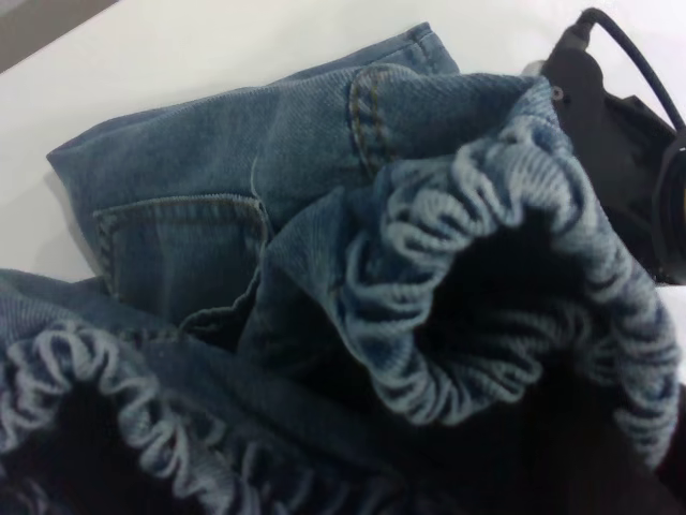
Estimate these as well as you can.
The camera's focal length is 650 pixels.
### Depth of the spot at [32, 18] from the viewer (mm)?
That's 345 mm.

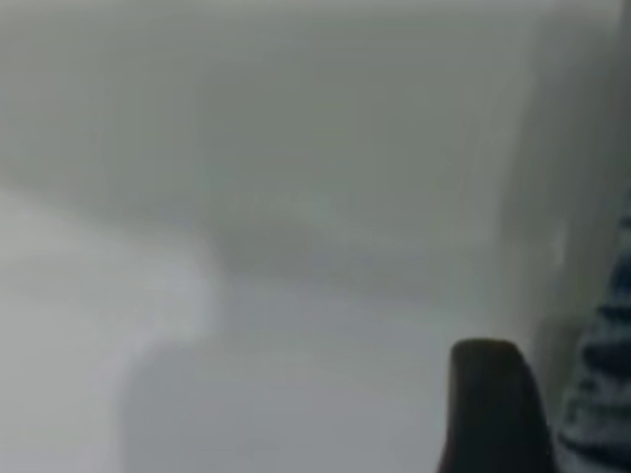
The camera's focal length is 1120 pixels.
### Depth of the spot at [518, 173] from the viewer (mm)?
That's 153 mm.

